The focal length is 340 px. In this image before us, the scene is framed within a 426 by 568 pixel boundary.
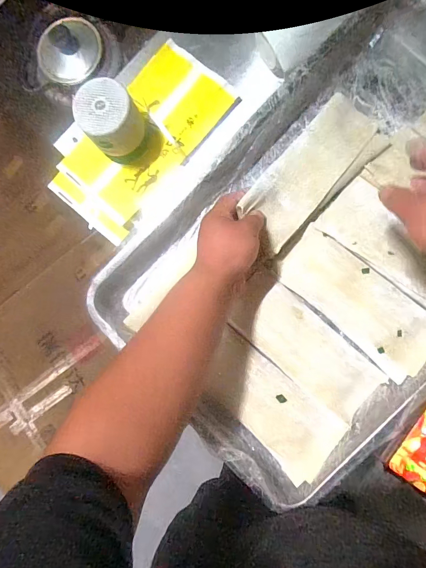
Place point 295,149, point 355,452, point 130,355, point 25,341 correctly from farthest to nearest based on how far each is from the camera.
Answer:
point 25,341 → point 295,149 → point 355,452 → point 130,355

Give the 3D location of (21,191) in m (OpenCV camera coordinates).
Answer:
(-0.791, -0.383, 1.399)

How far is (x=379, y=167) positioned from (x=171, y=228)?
0.290m

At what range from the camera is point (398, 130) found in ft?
1.496

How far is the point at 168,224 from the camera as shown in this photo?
1.490ft

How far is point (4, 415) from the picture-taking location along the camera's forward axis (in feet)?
4.351

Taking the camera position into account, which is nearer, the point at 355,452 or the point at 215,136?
the point at 355,452

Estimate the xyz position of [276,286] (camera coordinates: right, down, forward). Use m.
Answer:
(0.085, 0.004, 0.453)

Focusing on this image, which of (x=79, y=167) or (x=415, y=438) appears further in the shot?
(x=79, y=167)

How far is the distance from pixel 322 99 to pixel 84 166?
1.162ft

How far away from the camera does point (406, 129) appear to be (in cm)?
45.3

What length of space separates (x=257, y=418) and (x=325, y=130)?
0.398m

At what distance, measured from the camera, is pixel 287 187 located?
0.450 meters

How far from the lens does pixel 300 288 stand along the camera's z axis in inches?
17.80

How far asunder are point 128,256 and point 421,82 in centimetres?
46.4

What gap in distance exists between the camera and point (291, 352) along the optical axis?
0.425 m

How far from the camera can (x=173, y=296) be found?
0.346 metres

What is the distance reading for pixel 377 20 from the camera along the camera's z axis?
44.3 centimetres

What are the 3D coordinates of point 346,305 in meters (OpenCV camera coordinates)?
(0.172, 0.028, 0.435)

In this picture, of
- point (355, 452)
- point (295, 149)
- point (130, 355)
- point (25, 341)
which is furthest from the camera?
point (25, 341)

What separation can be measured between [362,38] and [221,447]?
56.8 centimetres

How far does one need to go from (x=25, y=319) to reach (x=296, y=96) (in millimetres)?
1402

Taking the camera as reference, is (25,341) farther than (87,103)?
Yes
